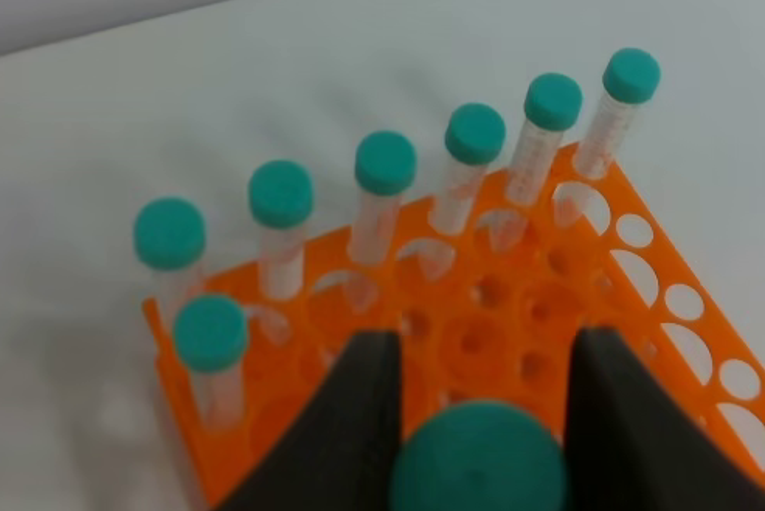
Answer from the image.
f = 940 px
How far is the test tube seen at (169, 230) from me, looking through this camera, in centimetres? It's about 29.3 centimetres away.
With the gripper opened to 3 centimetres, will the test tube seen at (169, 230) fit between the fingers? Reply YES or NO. YES.
